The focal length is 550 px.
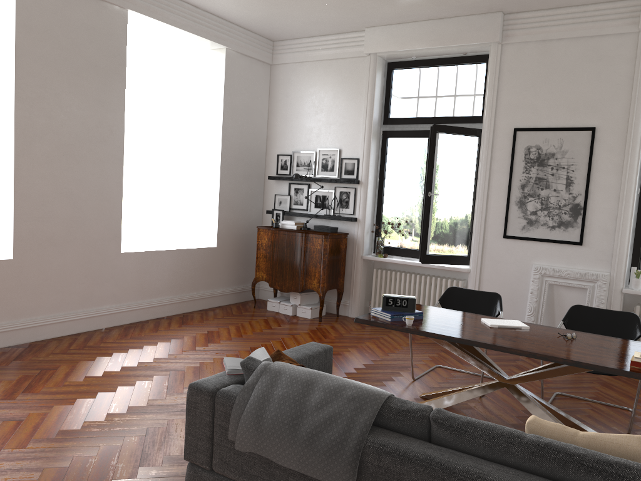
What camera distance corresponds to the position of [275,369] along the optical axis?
2911 millimetres

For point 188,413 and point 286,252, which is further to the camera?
point 286,252

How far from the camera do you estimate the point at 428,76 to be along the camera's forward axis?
749 cm

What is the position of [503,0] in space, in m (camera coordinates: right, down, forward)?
(2.04, -2.81, 6.20)

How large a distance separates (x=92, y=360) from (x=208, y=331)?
5.22ft

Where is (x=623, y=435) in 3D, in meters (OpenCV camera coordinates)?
(1.23, 0.74, 2.26)

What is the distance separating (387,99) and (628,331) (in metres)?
4.47

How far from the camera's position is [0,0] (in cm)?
540

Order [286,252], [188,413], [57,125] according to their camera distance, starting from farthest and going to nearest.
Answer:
[286,252] > [57,125] > [188,413]

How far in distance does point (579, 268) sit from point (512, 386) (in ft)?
8.83

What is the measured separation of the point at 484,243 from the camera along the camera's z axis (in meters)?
6.91

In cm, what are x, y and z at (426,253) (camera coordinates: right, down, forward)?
(135, 1, 707)

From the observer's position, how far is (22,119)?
5450 millimetres

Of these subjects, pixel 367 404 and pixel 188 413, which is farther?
pixel 188 413

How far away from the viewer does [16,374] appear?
4798mm

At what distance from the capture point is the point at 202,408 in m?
2.97

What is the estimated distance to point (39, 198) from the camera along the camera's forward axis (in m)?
5.68

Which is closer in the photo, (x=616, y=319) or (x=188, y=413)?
(x=188, y=413)

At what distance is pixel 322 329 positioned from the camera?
715 centimetres

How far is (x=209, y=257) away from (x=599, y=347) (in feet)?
17.4

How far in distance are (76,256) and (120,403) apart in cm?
239

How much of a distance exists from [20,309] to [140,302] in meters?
1.52

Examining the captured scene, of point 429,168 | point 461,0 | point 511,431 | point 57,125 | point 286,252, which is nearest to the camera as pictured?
point 511,431
